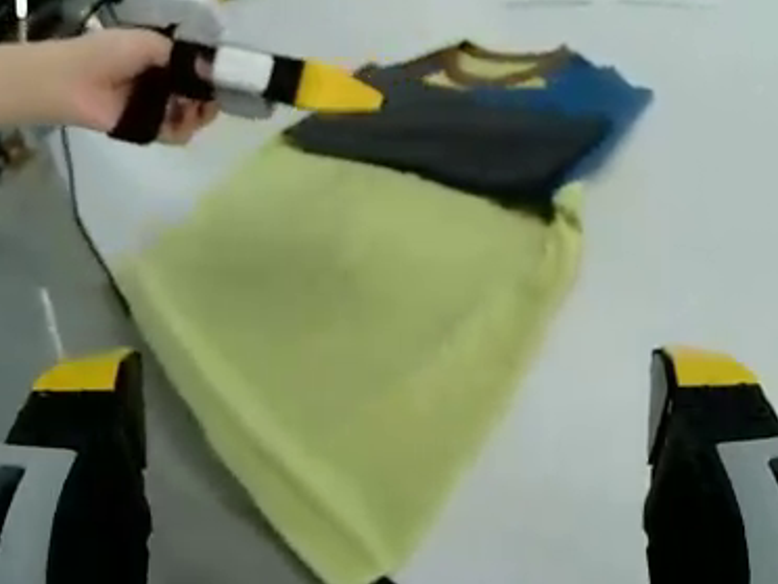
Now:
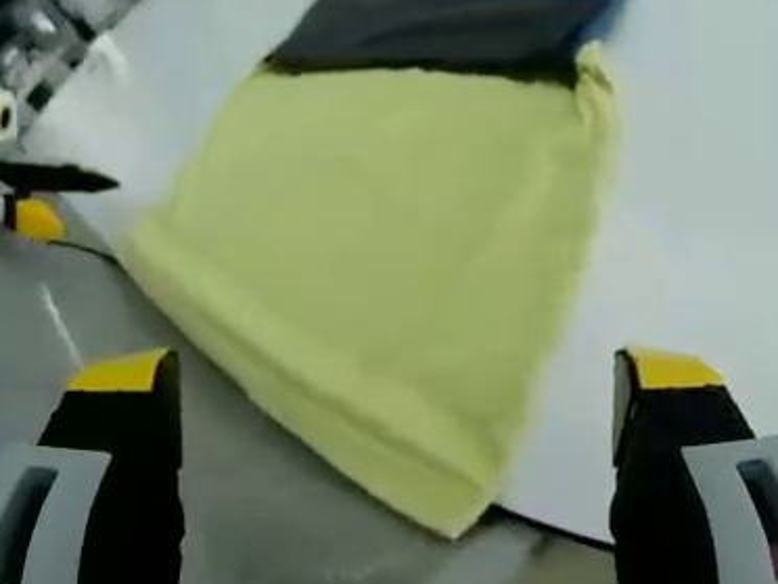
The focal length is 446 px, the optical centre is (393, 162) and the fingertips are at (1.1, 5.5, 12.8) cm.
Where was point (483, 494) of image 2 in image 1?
[377, 567]
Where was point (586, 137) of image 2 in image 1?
[544, 274]
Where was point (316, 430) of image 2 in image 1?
[253, 476]
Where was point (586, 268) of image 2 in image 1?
[516, 395]
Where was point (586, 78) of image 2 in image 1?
[560, 217]
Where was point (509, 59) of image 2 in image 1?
[496, 184]
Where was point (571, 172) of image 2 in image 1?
[522, 306]
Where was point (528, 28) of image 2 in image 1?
[521, 154]
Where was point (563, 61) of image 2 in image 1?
[543, 196]
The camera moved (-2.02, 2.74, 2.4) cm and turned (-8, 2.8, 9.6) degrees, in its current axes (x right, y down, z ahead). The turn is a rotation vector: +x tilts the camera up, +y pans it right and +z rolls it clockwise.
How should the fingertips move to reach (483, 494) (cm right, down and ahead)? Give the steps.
Match in image 1: (377, 567)
Lens distortion: large, but it mostly cancels out here
With the camera's turn undone = (377, 567) rotated by (8, -2.8, -9.6) degrees = (414, 465)
Parallax in x = 414 - 483 = -69 px
Pixels from centre = 414 - 393 = 21 px
Depth = (focal length * move right - pixels from centre * move ahead) / parallax = (446 * (-2.02) - 21 * 2.4) / (-69) = (-900.92 - 50.4) / (-69) = -951.32 / (-69) = 13.8 cm
Right of the camera: about 3.6 cm
Down from the camera: about 13.2 cm
Offset = (right, down, depth) - fingertips = (3.6, 13.2, 13.8) - (1.1, 5.5, 12.8) = (2.5, 7.7, 1.0) cm
Between the fingers? no
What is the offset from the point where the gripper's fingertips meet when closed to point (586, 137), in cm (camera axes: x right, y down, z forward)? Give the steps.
Match in image 1: (544, 274)
Lens distortion: small
With the camera's turn undone = (544, 274) rotated by (8, -2.8, -9.6) degrees = (528, 185)
Parallax in x = 528 - 586 = -58 px
Pixels from centre = 528 - 393 = 135 px
Depth = (focal length * move right - pixels from centre * move ahead) / parallax = (446 * (-2.02) - 135 * 2.4) / (-58) = (-900.92 - 324) / (-58) = -1224.92 / (-58) = 21.1 cm
Right of the camera: about 9.7 cm
Down from the camera: about -1.3 cm
Offset = (right, down, depth) - fingertips = (9.7, -1.3, 21.1) - (1.1, 5.5, 12.8) = (8.6, -6.8, 8.3) cm
Between the fingers? no
